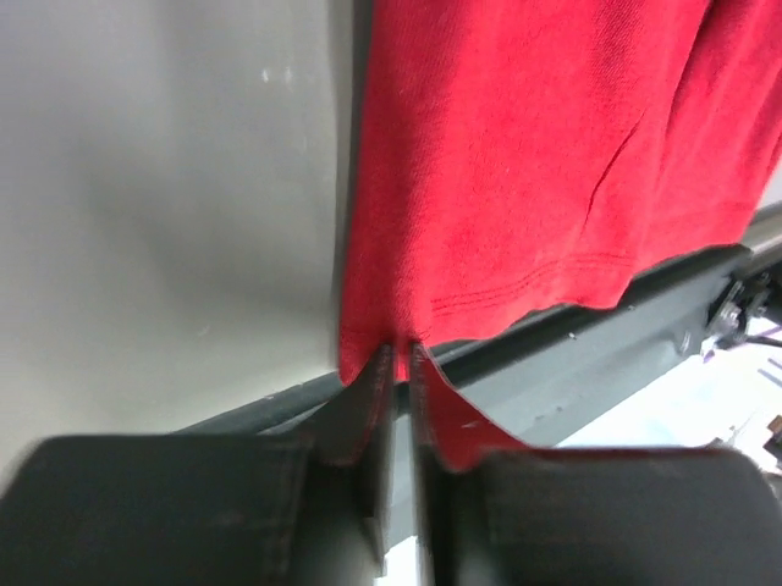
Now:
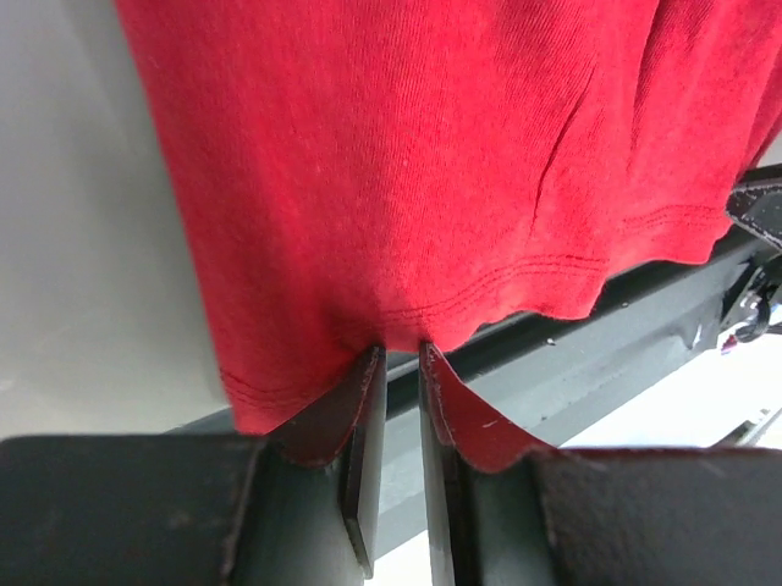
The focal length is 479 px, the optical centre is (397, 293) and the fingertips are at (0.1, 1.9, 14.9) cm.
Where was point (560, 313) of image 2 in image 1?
[595, 303]
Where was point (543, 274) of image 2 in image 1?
[584, 269]
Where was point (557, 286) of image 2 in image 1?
[595, 280]
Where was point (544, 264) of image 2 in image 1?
[587, 261]
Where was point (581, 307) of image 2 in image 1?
[612, 297]
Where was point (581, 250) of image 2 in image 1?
[617, 250]
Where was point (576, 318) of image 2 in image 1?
[607, 307]
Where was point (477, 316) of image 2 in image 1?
[531, 302]
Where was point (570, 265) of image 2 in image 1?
[606, 262]
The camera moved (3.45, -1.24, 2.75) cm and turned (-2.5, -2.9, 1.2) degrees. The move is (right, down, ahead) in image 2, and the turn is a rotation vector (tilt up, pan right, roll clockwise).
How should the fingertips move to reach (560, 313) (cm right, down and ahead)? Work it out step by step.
In image 1: (595, 303)
Lens distortion: small
With the camera's turn undone = (595, 303) rotated by (2.5, 2.9, -1.2) degrees = (624, 278)
Parallax in x = 624 − 560 = 64 px
Pixels from centre = 624 − 397 = 227 px
Depth = (focal length × move right − pixels from centre × move ahead) / parallax = (479 × 3.45 − 227 × 2.75) / 64 = (1652.55 − 624.25) / 64 = 1028.3 / 64 = 16.1 cm
Right of the camera = (x − centre x) × depth / focal length = (560 − 397) × 16.1 / 479 = 5.5 cm
Down from the camera = (y − centre y) × depth / focal length = (313 − 293) × 16.1 / 479 = 0.7 cm
From the fingertips = (right, down, depth) − fingertips = (5.5, 0.7, 16.1) − (0.1, 1.9, 14.9) = (5.4, -1.2, 1.2) cm
Is that point where the fingertips would close? no
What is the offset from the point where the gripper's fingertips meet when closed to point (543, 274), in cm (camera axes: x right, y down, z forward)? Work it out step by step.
In image 1: (584, 269)
Lens distortion: small
With the camera's turn undone = (584, 269) rotated by (2.5, 2.9, -1.2) degrees = (612, 243)
Parallax in x = 612 − 543 = 69 px
Pixels from centre = 612 − 397 = 215 px
Depth = (focal length × move right − pixels from centre × move ahead) / parallax = (479 × 3.45 − 215 × 2.75) / 69 = (1652.55 − 591.25) / 69 = 1061.3 / 69 = 15.4 cm
Right of the camera = (x − centre x) × depth / focal length = (543 − 397) × 15.4 / 479 = 4.7 cm
Down from the camera = (y − centre y) × depth / focal length = (274 − 293) × 15.4 / 479 = -0.6 cm
From the fingertips = (right, down, depth) − fingertips = (4.7, -0.6, 15.4) − (0.1, 1.9, 14.9) = (4.6, -2.5, 0.5) cm
Is that point where the fingertips would close? no
